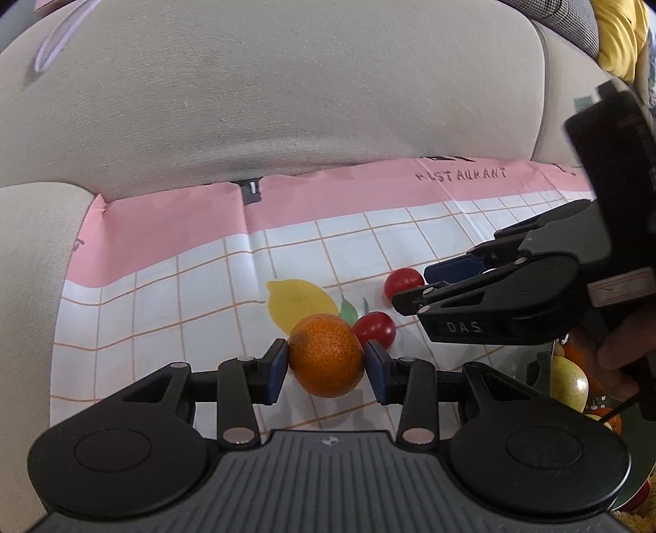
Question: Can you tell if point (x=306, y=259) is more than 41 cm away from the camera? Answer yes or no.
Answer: No

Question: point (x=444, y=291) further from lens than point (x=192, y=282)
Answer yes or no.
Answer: No

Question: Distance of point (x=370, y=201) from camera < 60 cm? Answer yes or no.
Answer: Yes

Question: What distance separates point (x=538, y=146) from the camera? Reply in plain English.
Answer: The camera is separated from point (x=538, y=146) by 46.5 cm.

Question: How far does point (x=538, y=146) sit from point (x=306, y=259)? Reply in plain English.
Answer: A straight line from point (x=306, y=259) to point (x=538, y=146) would be 53.8 cm long.

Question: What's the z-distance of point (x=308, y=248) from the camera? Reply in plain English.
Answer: In this image, the depth of point (x=308, y=248) is roughly 26.9 cm.

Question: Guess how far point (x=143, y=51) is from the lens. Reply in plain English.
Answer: Point (x=143, y=51) lies at roughly 21.7 cm from the camera.

